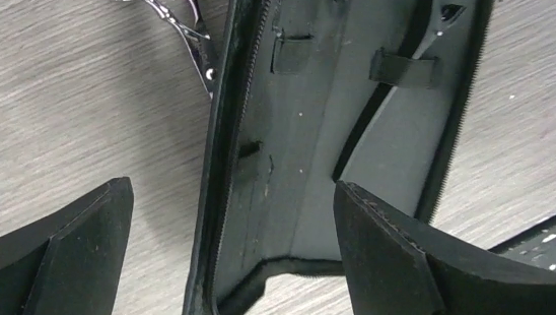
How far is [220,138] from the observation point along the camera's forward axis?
0.155m

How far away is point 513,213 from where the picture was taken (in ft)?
1.078

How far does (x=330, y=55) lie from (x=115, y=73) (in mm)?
112

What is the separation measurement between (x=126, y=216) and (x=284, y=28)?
0.343ft

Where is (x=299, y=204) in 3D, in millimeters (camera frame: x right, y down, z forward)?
(12, 27, 262)

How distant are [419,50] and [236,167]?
129 mm

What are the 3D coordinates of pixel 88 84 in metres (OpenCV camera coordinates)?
(-0.092, -0.035, 0.203)

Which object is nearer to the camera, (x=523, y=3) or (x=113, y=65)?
(x=113, y=65)

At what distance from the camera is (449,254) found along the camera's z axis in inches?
3.34

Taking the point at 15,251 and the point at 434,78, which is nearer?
the point at 15,251

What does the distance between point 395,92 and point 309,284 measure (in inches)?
5.21

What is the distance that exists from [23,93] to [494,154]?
0.936ft

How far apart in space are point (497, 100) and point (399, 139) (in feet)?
0.243

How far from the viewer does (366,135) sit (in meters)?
0.259

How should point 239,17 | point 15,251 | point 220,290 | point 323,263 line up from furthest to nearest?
1. point 323,263
2. point 220,290
3. point 239,17
4. point 15,251

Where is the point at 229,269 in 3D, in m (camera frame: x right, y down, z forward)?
(-0.022, 0.051, 0.203)

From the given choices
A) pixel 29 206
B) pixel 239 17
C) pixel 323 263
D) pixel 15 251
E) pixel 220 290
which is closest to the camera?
pixel 15 251

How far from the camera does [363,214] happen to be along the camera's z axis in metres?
0.116

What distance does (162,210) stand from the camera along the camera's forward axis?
0.785 ft

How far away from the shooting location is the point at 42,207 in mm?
217

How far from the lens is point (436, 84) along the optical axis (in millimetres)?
260

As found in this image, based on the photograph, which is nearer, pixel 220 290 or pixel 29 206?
pixel 220 290

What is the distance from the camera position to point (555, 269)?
363 mm
